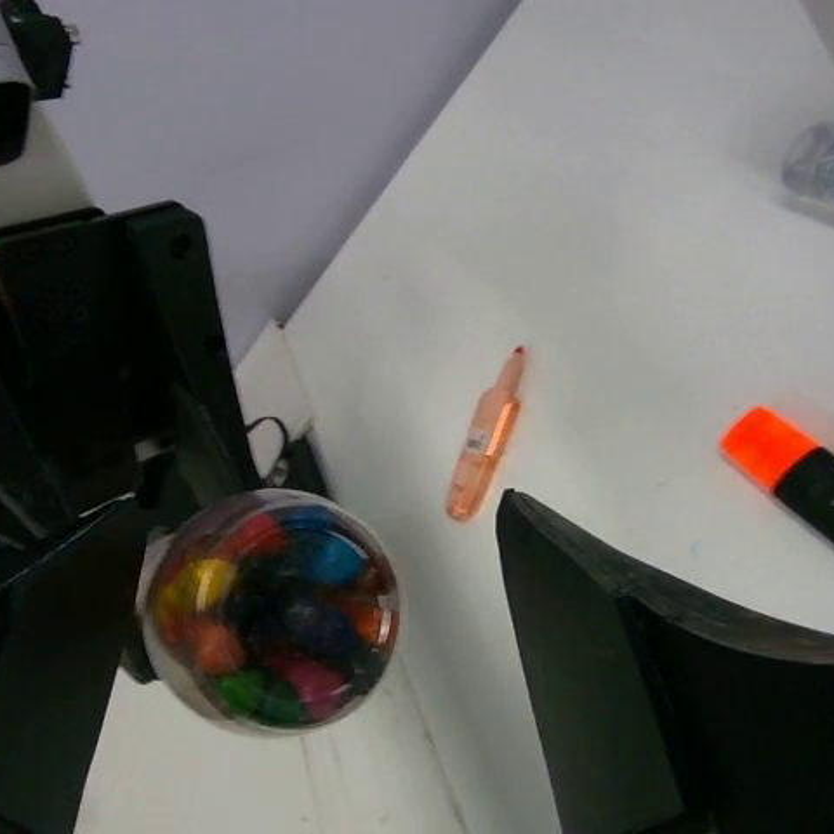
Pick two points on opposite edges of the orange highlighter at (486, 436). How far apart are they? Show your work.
Actual size ≈ 11.4 cm
Edge pixels: (454, 517), (522, 348)
Apparent size = √((522 - 454)² + (517 - 348)²) = 182 px
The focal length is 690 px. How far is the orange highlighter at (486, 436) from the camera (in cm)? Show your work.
Depth = focal length × actual size / apparent size = 690 × 11.4 / 182 = 43.2 cm
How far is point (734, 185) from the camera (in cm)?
36.0
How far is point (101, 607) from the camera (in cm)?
12.0
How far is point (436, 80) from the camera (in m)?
0.630
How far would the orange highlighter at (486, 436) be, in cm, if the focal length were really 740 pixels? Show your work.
Depth = focal length × actual size / apparent size = 740 × 11.4 / 182 = 46.4 cm
